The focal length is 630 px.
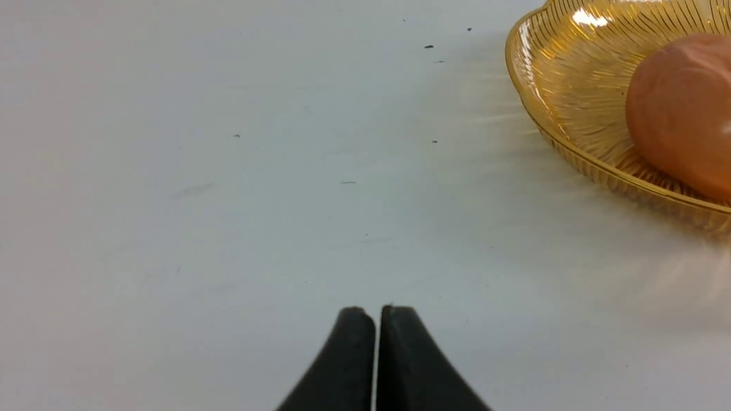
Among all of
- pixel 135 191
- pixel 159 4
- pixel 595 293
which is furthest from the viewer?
pixel 159 4

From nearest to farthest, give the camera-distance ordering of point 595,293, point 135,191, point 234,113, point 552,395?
point 552,395
point 595,293
point 135,191
point 234,113

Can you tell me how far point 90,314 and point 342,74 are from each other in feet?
0.694

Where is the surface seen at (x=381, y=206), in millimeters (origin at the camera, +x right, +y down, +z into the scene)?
(8, 0, 311)

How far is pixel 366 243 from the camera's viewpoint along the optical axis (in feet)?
0.961

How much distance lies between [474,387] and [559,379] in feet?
0.106

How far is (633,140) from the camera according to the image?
310 millimetres

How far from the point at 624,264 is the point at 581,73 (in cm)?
13.7

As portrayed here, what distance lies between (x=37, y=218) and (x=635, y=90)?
299 mm

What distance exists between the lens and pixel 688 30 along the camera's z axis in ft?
1.273

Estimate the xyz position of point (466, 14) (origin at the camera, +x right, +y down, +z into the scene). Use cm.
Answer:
(7.2, -13.7, 45.1)

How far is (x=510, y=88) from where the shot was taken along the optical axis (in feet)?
1.249

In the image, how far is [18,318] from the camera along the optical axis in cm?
26.9

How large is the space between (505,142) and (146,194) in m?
0.193

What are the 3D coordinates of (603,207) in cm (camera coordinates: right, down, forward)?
(11.4, 0.1, 30.3)

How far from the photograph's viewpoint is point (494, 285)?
10.69 inches

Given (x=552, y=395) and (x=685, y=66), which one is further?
(x=685, y=66)

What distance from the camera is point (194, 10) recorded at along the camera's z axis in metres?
0.474

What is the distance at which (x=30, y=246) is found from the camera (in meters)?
0.301

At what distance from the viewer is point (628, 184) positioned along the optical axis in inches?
10.67

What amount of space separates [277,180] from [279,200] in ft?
0.052

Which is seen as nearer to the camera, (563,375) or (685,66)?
(563,375)

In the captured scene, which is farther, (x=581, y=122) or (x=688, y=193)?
(x=581, y=122)
